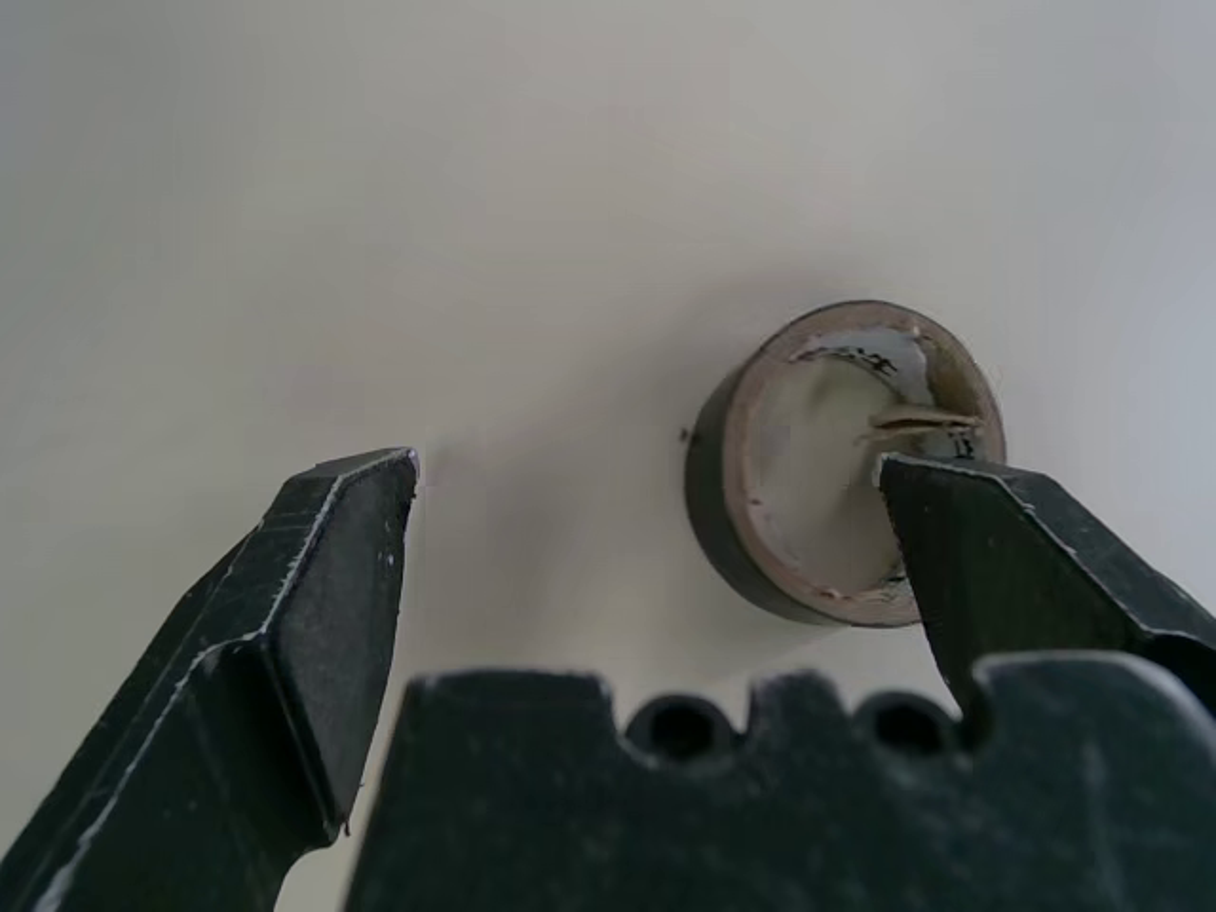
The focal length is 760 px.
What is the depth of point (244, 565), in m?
0.065
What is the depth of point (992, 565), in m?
0.078
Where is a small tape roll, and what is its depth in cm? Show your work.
Location: (859, 380)
Edges: (760, 607), (917, 313)
Size in the image = √((917 − 760)² + (607 − 313)²) = 333 px
Real size ≈ 5.1 cm
Distance from the camera = focal length × real size ÷ size in the image = 760 × 5.1 ÷ 333 = 11.6 cm
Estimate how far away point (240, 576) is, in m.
0.064
